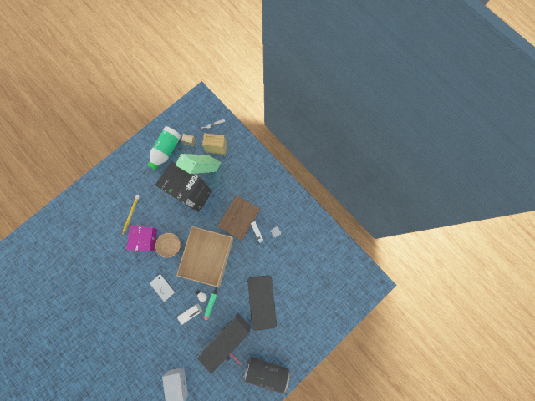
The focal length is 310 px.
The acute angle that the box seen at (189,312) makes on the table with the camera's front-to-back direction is 57°.
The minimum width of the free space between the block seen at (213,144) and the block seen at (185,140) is 4 cm.
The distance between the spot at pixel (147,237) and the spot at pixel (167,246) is 7 cm.
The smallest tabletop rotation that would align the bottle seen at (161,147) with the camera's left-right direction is 63°.
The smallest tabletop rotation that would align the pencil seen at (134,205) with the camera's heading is 17°.
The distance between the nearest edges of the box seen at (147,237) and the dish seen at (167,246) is 1 cm.
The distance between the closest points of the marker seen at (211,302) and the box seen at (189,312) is 1 cm.
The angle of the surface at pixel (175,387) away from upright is 89°.
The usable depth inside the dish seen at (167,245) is 2 cm.
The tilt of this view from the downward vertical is 11°.
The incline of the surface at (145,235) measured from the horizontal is 0°.
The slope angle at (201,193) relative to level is 90°.
